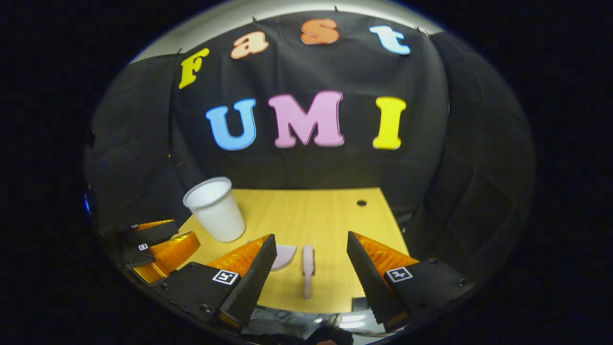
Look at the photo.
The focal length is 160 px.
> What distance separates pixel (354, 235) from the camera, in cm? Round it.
13 centimeters
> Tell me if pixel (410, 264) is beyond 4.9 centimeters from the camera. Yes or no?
yes
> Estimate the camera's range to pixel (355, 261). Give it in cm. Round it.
11 centimeters
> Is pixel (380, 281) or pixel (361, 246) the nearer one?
pixel (380, 281)
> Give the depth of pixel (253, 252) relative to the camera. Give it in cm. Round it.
10 centimeters
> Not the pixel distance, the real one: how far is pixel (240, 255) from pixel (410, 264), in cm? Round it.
12 centimeters
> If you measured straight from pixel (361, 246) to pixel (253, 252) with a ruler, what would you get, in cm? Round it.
9 centimeters
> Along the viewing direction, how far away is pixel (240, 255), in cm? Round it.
9 centimeters
